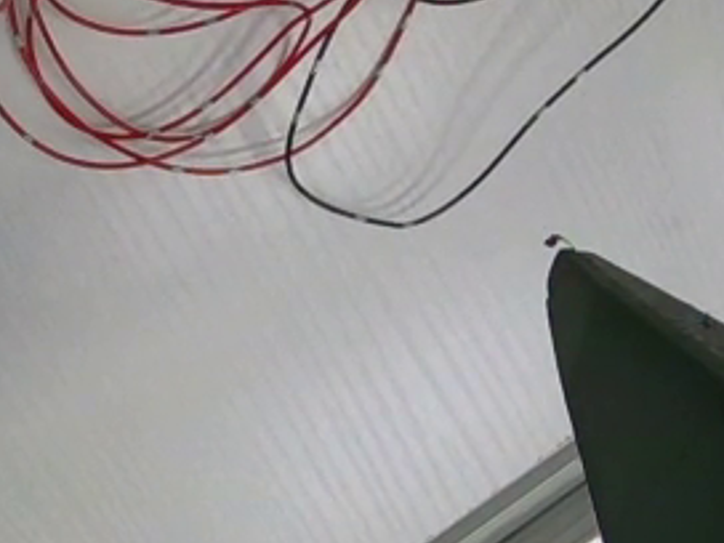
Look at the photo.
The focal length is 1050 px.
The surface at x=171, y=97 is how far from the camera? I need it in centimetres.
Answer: roughly 25.8 centimetres
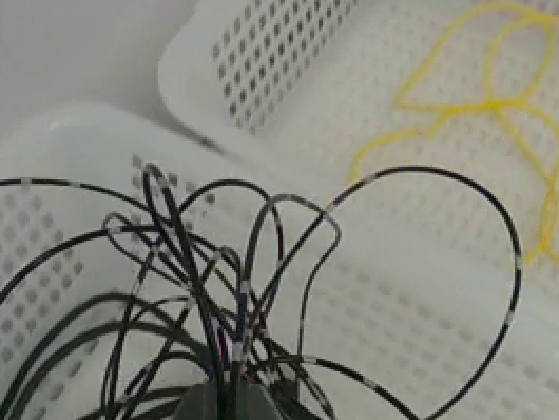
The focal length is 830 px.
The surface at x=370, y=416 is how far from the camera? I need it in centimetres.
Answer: roughly 42.2 centimetres
